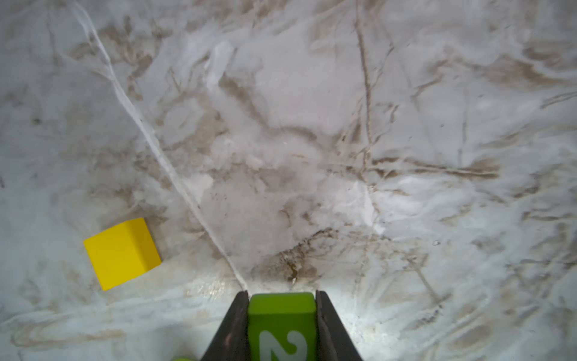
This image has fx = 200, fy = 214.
<question>does the camera sit more than 10in from the spot at x=263, y=224
Answer yes or no.</question>
<answer>no</answer>
<question>Find the distance between the spot at x=384, y=177 and the camera. Use a full sentence.</question>
<answer>From the viewpoint of this photo, the spot at x=384, y=177 is 5.1in away.</answer>
<question>Guess how far the spot at x=359, y=333 is from the lens. Use a full sentence.</question>
<answer>Looking through the camera, the spot at x=359, y=333 is about 5.1in away.</answer>
<question>How far is the spot at x=389, y=300 from where the picture was taken? Use a full sentence.</question>
<answer>The distance between the lens and the spot at x=389, y=300 is 5.1in.</answer>
<question>camera to the spot at x=211, y=278 distance pls
Tell me briefly.</question>
<answer>The spot at x=211, y=278 appears at a camera distance of 5.2in.</answer>
